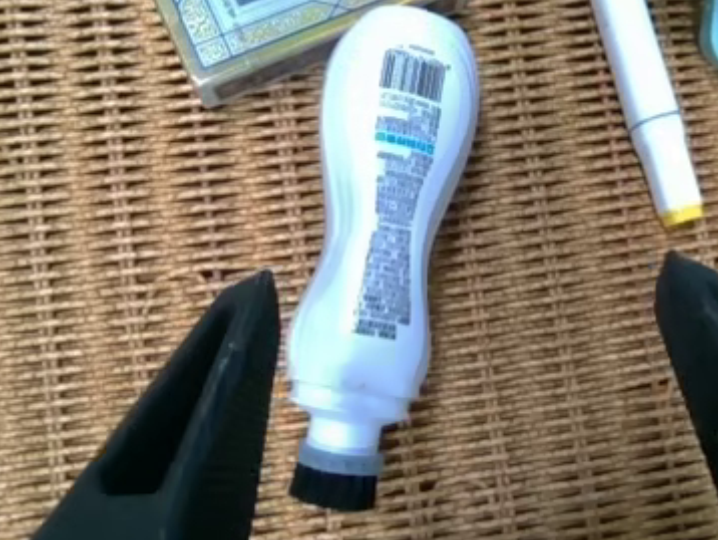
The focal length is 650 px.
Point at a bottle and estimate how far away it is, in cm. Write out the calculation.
Pixel: (378, 229)
Edge pixels: (332, 509), (416, 6)
Apparent span = √((416 - 332)² + (509 - 6)²) = 510 px
Actual span ≈ 15.2 cm
Depth = focal length · actual span / apparent span = 650 · 15.2 / 510 = 19.4 cm
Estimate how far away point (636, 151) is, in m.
0.234
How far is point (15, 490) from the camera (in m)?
0.204
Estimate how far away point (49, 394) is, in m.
0.209
